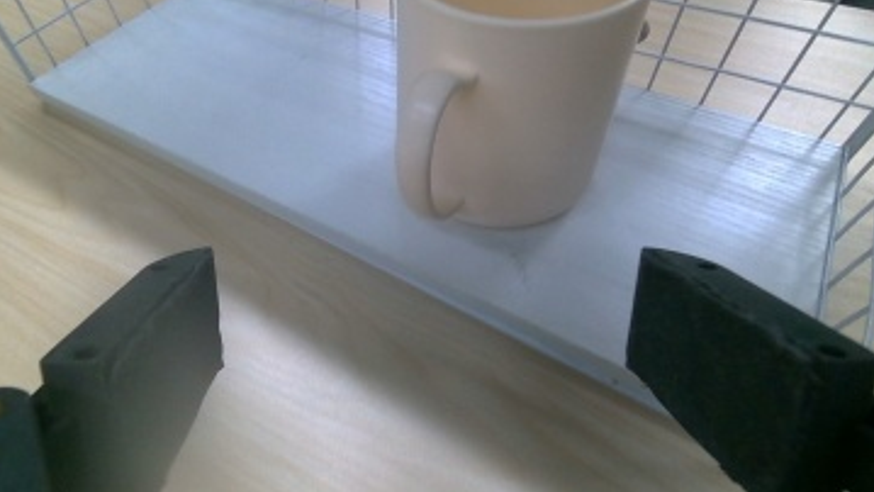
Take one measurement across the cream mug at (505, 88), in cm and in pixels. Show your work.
Real size ≈ 7.3 cm
Opposite edges: (398, 88), (619, 88)
Apparent size = 619 - 398 = 221 px
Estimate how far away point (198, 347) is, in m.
0.089
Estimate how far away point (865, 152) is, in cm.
23.5
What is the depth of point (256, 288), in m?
0.223
